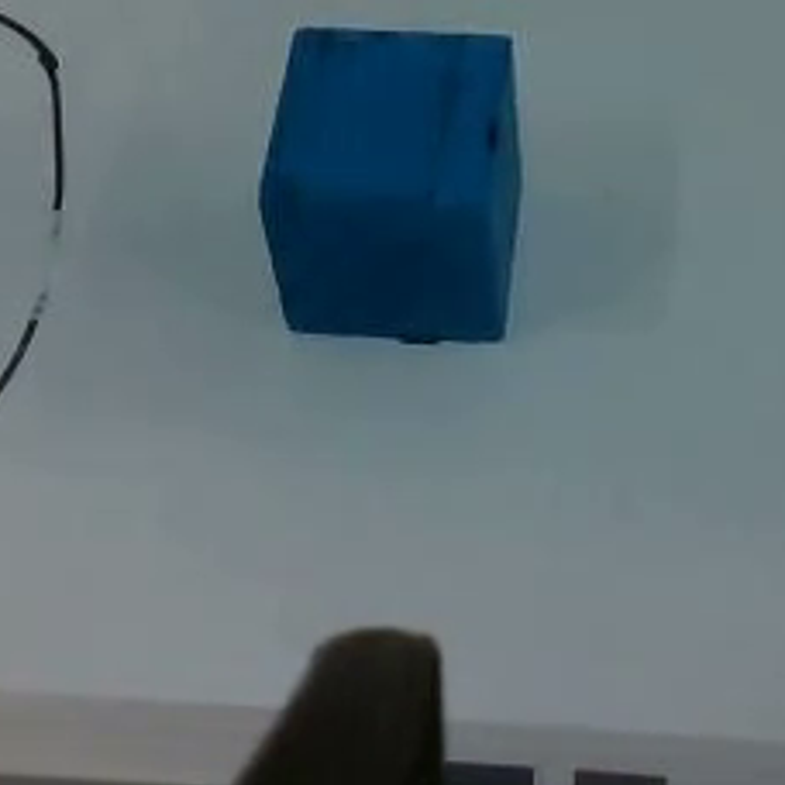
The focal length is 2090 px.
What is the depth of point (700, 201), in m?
0.492
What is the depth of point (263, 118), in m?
0.515
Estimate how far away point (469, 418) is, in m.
0.456
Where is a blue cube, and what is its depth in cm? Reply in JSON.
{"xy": [394, 187], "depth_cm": 43.2}
